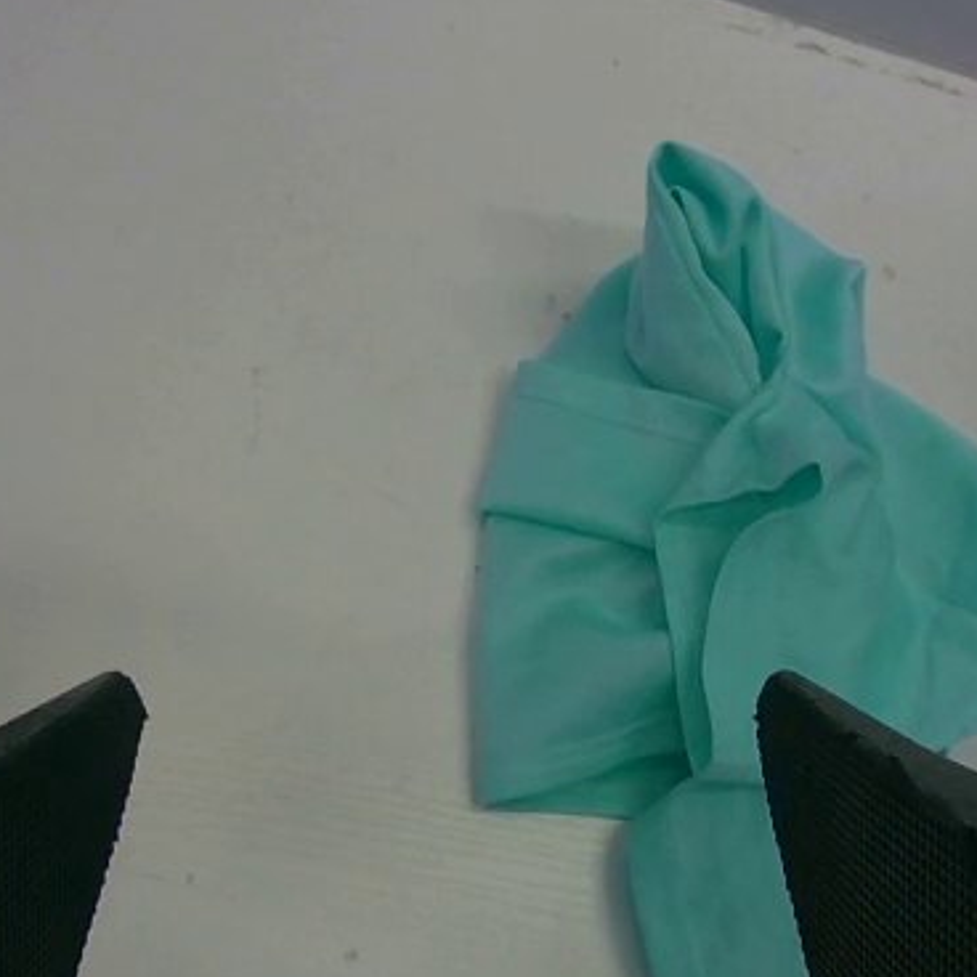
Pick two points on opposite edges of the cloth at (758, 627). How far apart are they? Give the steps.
True span ≈ 20.4 cm
Opposite edges: (486, 481), (963, 737)
Span in the image = √((963 - 486)² + (737 - 481)²) = 541 px
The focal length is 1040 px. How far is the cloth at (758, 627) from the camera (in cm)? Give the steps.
Distance = focal length · true span / span in the image = 1040 · 20.4 / 541 = 39.2 cm
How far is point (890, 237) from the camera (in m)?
0.541
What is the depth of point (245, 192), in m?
0.465
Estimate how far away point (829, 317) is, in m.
0.406
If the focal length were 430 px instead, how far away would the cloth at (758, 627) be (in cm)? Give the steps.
Distance = focal length · true span / span in the image = 430 · 20.4 / 541 = 16.2 cm
